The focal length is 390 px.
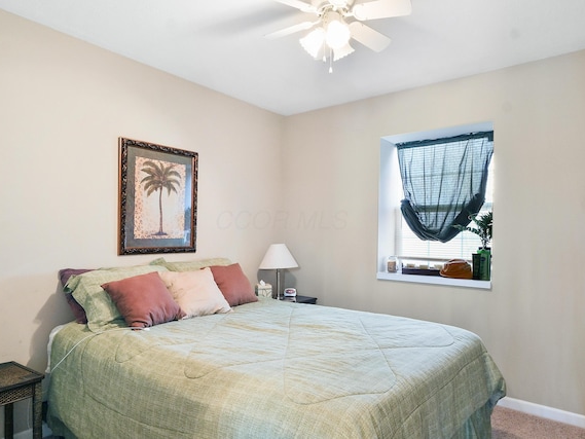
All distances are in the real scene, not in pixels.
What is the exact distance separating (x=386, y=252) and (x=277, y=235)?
1.21 meters

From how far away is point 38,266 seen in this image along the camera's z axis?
245 cm

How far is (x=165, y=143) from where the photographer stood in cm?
321

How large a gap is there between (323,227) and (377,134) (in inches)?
42.6

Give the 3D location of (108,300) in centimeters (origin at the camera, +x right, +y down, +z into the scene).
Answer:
(-113, 50, 239)

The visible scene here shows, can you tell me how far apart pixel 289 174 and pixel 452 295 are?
2.08 m

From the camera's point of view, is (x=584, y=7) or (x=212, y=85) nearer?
(x=584, y=7)

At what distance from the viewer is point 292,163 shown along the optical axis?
4369mm

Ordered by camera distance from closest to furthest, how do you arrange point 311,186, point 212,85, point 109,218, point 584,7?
point 584,7 < point 109,218 < point 212,85 < point 311,186

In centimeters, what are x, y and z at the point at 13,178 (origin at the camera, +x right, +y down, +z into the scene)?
(-169, -25, 234)

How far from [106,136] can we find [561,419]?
149 inches

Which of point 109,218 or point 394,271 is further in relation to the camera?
point 394,271

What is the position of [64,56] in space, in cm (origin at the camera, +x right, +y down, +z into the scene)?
(-153, -109, 259)

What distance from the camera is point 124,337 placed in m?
2.10

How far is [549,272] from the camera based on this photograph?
288 centimetres

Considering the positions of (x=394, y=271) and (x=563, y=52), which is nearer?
(x=563, y=52)

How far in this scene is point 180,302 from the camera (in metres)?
2.63

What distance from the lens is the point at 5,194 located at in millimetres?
2304

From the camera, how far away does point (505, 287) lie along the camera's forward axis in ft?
10.0

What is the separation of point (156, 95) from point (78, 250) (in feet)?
4.48

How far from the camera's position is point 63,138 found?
8.46 ft

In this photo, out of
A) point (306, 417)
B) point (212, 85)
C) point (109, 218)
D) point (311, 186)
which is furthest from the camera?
point (311, 186)

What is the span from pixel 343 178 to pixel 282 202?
81 centimetres
